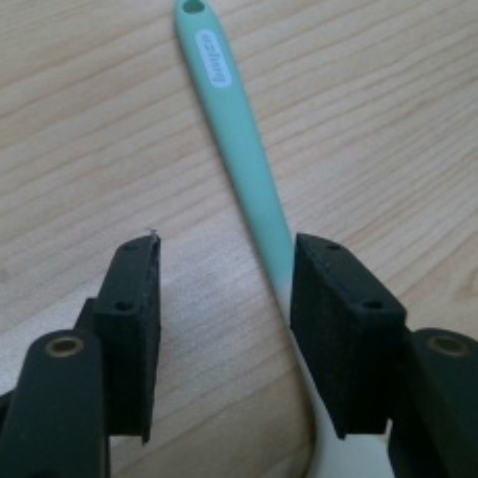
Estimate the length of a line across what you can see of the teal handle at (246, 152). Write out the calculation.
Physical span: about 1.2 cm
Opposite edges: (223, 161), (261, 147)
Span in the image = sqrt((261 - 223)^2 + (161 - 147)^2) = 40 px
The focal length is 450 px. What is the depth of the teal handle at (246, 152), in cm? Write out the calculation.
Depth = focal length * physical span / span in the image = 450 * 1.2 / 40 = 13.5 cm
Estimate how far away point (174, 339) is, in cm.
12.4
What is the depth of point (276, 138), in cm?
14.6
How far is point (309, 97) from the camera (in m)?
0.152
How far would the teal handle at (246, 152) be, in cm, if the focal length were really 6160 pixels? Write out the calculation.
Depth = focal length * physical span / span in the image = 6160 * 1.2 / 40 = 184.8 cm
